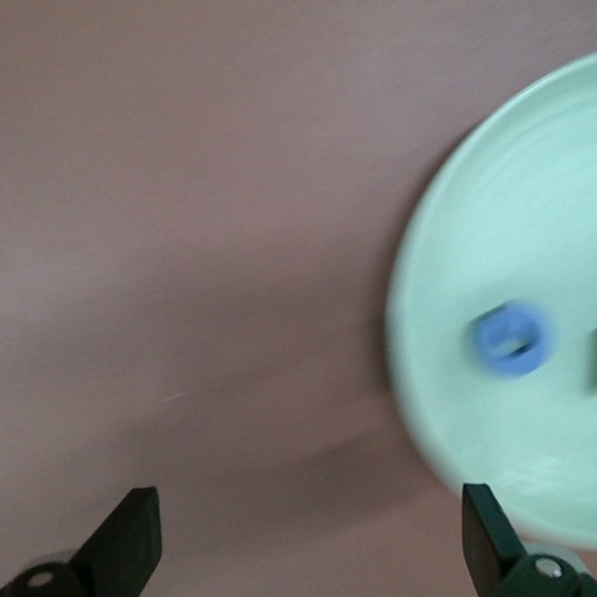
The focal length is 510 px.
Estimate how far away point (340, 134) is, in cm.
20.8
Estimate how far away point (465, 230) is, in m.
0.21
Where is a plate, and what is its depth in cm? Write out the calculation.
Pixel: (448, 253)
Edge pixels: (575, 62), (575, 546)
Size in pixels = 546 − 62 = 484 px
True size ≈ 19.4 cm
Distance = focal length × true size / size in pixels = 510 × 19.4 / 484 = 20.4 cm
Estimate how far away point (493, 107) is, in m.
0.21
